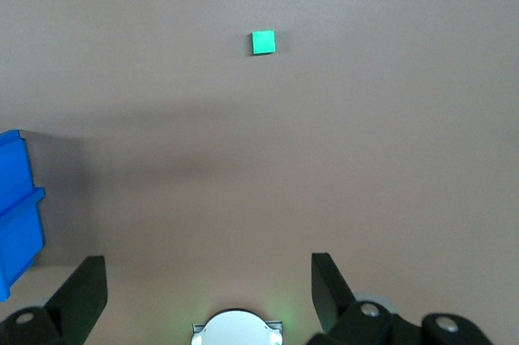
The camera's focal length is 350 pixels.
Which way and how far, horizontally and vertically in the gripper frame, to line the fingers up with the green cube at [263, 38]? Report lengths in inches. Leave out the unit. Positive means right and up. 2.5, 6.5
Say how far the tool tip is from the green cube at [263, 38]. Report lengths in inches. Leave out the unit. 17.7
